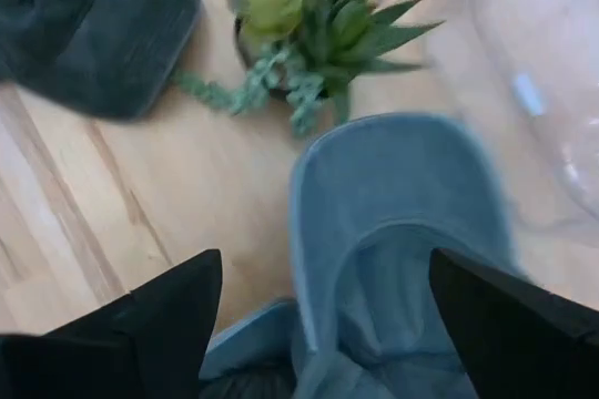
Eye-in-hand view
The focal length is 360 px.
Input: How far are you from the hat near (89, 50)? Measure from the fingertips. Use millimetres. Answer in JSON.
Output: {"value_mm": 278}
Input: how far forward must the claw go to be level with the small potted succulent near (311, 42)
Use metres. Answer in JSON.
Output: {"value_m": 0.157}
